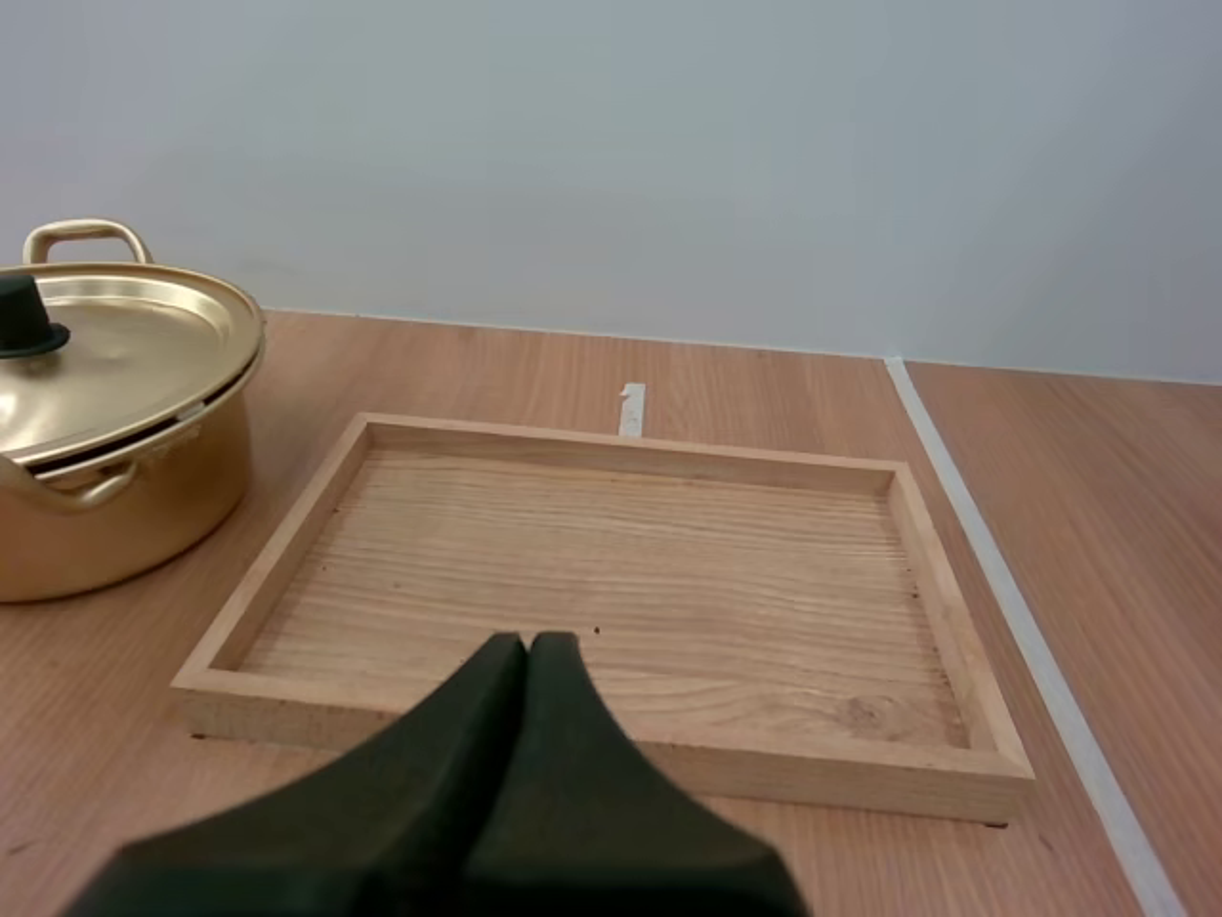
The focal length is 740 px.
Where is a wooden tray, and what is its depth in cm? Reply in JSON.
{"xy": [766, 610], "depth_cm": 28.4}
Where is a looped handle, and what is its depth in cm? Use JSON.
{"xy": [65, 230], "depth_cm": 34.9}
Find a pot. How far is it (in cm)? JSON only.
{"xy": [128, 362], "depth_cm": 28.5}
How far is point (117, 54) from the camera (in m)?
0.40
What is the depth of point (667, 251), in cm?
44.8
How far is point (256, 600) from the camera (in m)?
0.26
